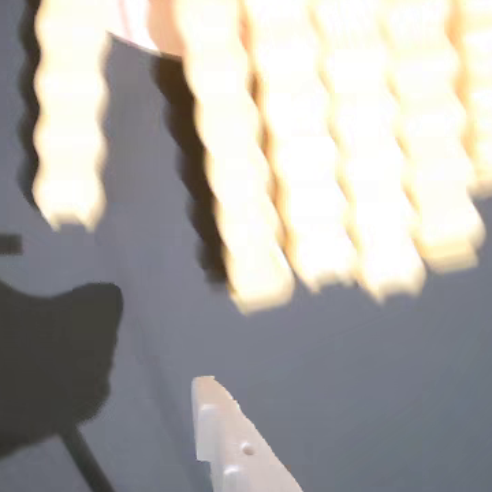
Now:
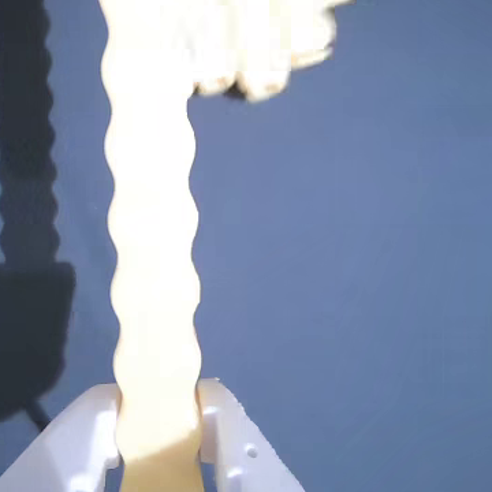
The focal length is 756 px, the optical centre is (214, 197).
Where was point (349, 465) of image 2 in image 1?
out of view
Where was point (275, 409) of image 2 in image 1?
out of view
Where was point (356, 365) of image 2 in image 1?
out of view
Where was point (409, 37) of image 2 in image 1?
out of view
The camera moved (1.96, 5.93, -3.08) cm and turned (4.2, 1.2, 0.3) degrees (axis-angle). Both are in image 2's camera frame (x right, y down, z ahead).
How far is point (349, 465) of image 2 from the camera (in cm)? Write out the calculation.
Same point in image 1: out of view, so can't triangulate
Estimated depth ≈ 19.5 cm
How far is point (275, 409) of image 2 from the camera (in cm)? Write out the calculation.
Same point in image 1: out of view, so can't triangulate
Estimated depth ≈ 19.3 cm
